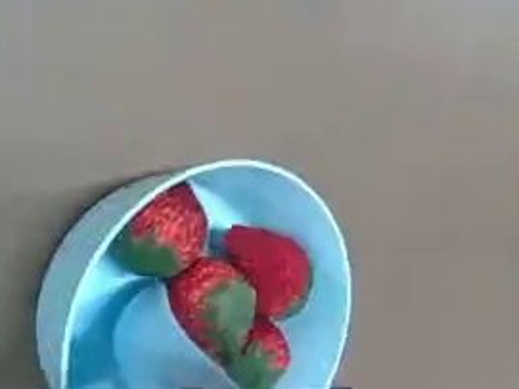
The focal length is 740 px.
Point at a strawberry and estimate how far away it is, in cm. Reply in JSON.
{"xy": [272, 261], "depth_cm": 27.5}
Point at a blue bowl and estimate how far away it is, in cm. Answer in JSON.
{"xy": [92, 363], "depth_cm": 26.0}
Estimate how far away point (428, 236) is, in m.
0.383
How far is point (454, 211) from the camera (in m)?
0.395
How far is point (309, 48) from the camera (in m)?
0.317
